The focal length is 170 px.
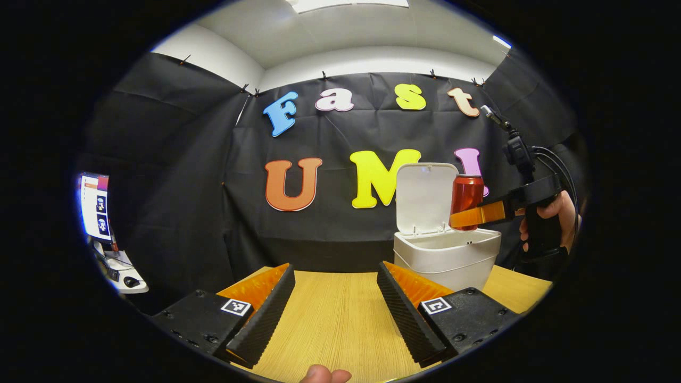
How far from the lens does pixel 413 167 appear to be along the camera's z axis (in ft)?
1.191

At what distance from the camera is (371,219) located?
726 mm

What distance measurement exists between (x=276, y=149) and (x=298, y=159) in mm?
146

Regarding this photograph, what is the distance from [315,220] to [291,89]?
0.924 metres

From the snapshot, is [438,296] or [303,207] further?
[303,207]

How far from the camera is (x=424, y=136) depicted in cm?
73.5

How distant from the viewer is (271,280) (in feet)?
0.352

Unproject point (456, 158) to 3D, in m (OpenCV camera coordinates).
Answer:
(0.581, -0.200, 0.670)

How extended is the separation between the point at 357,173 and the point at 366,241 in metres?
0.347

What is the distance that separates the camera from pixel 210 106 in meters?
0.610

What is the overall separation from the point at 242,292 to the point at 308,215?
685 mm

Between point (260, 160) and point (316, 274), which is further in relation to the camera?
point (260, 160)

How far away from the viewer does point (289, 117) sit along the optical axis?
831mm

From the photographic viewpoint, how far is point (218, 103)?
2.153 feet

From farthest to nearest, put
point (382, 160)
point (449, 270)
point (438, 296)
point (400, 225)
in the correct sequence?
1. point (382, 160)
2. point (400, 225)
3. point (449, 270)
4. point (438, 296)

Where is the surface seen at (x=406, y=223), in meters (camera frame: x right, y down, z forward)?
(0.163, 0.079, 0.378)

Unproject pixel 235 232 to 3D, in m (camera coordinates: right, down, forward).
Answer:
(-0.524, 0.224, 0.738)

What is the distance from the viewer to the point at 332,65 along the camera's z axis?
0.883 m

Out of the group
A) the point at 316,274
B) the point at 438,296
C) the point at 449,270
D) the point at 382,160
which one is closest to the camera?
the point at 438,296

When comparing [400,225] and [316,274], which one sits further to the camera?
[316,274]

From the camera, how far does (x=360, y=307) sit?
371 millimetres

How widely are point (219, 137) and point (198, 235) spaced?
1.921ft

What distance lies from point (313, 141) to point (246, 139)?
39.1 cm
